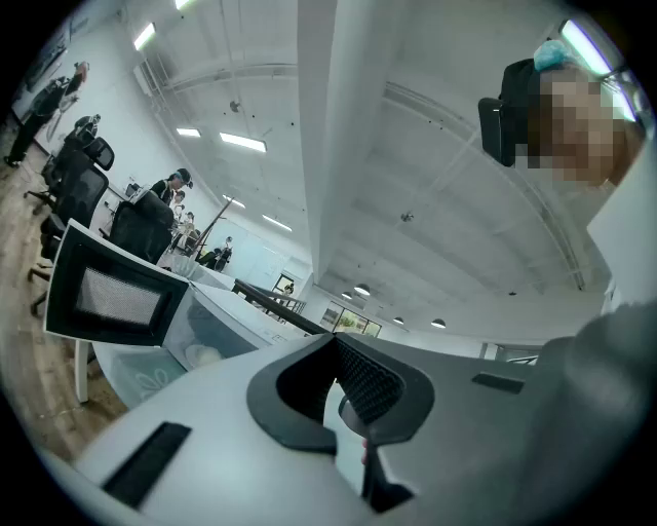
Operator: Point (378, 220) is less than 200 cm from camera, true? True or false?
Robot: False.
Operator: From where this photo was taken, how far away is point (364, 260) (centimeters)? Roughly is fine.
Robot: 516 cm.
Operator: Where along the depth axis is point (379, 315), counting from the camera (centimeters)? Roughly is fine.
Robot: 663 cm.
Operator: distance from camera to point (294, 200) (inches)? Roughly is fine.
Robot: 177 in.
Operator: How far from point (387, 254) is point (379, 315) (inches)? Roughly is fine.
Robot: 140 in.
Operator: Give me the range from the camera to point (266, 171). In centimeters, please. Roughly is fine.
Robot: 372 cm.
